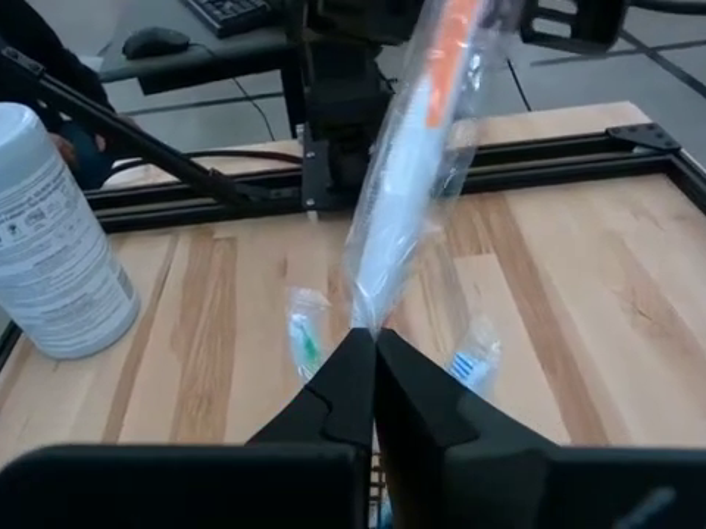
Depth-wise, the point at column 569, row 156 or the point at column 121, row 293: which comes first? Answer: The point at column 121, row 293
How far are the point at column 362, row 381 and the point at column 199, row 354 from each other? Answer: About 391 millimetres
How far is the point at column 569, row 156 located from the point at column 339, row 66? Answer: About 319 millimetres
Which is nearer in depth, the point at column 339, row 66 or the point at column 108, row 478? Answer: The point at column 108, row 478
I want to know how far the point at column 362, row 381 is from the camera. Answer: About 77 millimetres
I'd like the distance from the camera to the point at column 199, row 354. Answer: About 435 millimetres
